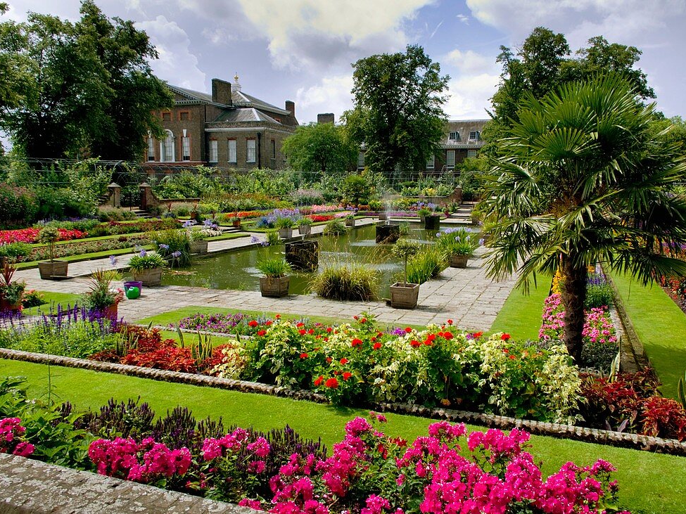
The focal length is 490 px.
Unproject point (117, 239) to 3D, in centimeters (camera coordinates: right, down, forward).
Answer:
(-832, -65, 1826)

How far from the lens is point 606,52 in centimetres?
3773

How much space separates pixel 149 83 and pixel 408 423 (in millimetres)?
40161

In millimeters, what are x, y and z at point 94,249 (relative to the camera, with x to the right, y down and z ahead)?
(-8091, -253, 16164)

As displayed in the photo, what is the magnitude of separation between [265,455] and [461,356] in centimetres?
219

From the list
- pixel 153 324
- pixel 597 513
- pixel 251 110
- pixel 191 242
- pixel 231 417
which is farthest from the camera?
pixel 251 110

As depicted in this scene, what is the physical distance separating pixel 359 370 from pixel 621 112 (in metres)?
3.92

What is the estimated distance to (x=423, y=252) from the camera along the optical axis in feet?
44.9

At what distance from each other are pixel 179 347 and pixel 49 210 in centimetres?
1956

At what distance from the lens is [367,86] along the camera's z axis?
158ft

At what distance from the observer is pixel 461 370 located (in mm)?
4477

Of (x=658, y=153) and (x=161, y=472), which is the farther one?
(x=658, y=153)

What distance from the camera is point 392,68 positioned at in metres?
46.9

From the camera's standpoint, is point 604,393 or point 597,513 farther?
point 604,393

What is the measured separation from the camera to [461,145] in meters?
60.0

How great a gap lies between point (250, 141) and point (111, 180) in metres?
24.1

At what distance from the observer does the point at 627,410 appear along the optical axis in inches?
165

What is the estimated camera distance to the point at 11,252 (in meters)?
13.6

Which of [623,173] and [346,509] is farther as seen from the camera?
[623,173]

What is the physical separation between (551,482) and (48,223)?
2047 cm

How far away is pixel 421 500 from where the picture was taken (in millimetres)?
2640

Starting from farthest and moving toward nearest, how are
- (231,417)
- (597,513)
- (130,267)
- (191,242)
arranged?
(191,242), (130,267), (231,417), (597,513)

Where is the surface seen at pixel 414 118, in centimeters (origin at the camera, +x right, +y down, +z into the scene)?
(704, -1356, 4779)
